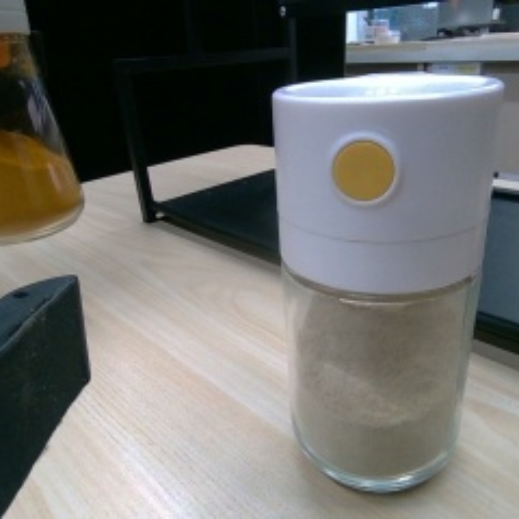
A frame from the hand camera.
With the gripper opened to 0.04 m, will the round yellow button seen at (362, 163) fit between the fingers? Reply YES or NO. YES
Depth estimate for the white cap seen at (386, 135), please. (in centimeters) Maybe 11.7 cm.
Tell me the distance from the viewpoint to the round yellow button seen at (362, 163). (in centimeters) The camera is 12.1 cm from the round yellow button seen at (362, 163).
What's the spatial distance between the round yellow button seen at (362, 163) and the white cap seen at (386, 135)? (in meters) They're about 0.009 m apart.
